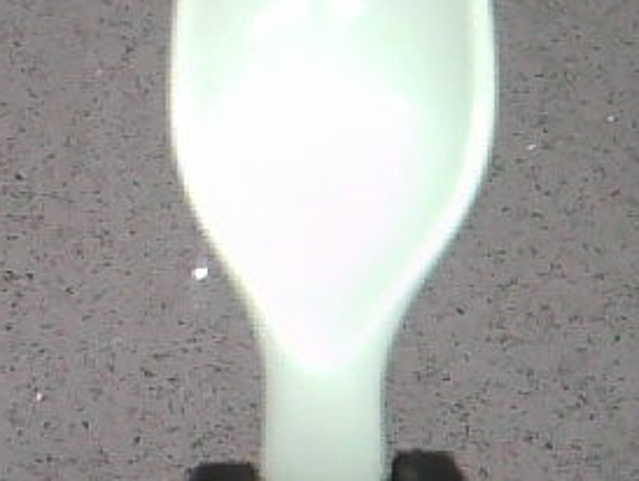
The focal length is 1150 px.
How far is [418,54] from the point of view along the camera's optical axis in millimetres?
130

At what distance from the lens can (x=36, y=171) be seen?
0.51 meters

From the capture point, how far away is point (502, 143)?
0.56 metres

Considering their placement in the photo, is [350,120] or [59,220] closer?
[350,120]

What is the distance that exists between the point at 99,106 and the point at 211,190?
424 mm

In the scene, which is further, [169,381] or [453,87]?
[169,381]

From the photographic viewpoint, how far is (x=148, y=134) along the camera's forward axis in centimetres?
53.2

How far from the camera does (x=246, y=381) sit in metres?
0.47

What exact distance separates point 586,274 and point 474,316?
0.06 metres

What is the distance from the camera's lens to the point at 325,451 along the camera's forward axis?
11.6 cm

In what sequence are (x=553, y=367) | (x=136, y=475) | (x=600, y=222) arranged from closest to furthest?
(x=136, y=475) < (x=553, y=367) < (x=600, y=222)

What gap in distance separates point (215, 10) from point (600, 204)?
1.439 ft

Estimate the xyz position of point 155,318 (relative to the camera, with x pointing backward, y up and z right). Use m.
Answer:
(-0.476, -0.032, -0.068)

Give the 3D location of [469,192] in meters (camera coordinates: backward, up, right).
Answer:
(-0.125, 0.005, 0.016)

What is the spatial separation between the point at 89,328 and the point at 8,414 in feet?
0.16

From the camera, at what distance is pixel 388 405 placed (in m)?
0.47

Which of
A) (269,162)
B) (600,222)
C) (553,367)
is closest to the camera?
(269,162)

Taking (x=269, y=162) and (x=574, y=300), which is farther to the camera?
(x=574, y=300)

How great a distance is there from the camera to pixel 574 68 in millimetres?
600

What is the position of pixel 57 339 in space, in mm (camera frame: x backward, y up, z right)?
(-463, -40, -105)

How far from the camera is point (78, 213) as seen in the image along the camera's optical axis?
1.641 ft
